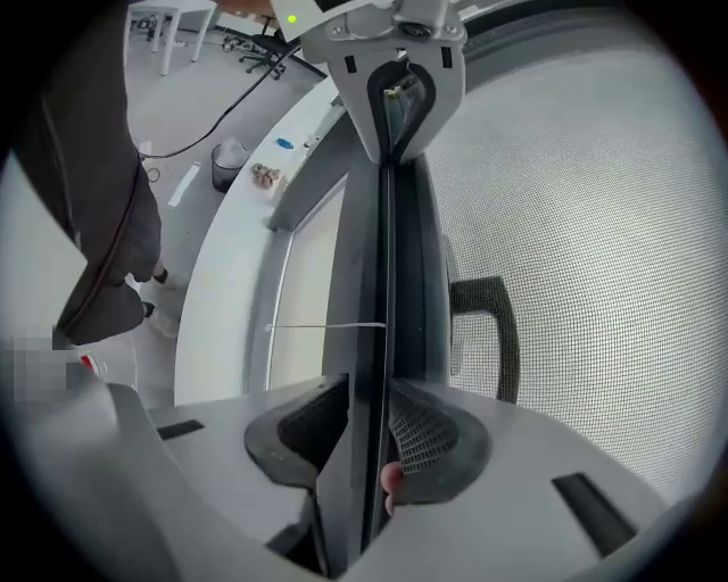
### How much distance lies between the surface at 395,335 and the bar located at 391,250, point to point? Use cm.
6.1 centimeters

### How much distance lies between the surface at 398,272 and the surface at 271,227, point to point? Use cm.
80.9 centimeters

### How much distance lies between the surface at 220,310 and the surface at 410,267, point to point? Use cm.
75.3 centimeters

